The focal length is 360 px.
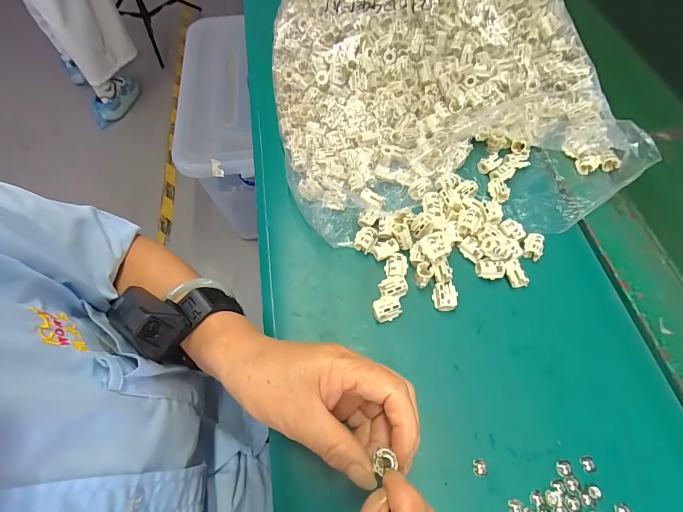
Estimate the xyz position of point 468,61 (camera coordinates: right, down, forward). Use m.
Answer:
(0.141, -0.215, 0.401)

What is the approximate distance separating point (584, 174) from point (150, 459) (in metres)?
0.441

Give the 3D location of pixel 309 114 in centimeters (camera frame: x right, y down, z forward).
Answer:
(-3.2, -14.6, 37.1)

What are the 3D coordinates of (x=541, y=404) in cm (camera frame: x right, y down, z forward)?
(15.0, 11.1, 27.0)

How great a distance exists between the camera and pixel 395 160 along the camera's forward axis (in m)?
0.371

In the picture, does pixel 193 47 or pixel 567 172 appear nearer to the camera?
pixel 567 172

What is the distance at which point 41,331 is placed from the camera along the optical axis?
0.204m

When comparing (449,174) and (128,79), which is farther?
(128,79)

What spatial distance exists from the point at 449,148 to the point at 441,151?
1.1 cm

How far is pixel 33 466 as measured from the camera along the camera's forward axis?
0.554 feet

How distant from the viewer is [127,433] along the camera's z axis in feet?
0.700

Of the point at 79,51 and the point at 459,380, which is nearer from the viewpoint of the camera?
the point at 459,380

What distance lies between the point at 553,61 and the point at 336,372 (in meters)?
0.400

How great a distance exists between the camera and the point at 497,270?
1.022 ft

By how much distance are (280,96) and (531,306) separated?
33.4 cm

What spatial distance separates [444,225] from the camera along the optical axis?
1.093 feet

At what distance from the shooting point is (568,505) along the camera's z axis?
0.241 metres

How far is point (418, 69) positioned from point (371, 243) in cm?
22.1

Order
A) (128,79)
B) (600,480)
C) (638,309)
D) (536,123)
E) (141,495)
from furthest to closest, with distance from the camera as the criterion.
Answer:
(128,79), (536,123), (638,309), (600,480), (141,495)

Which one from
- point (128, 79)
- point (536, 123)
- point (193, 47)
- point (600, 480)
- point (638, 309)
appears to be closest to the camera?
point (600, 480)

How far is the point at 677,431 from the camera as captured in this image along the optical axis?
0.851 ft

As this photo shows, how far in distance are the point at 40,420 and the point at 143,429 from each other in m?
0.064

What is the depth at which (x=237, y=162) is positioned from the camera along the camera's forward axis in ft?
2.814
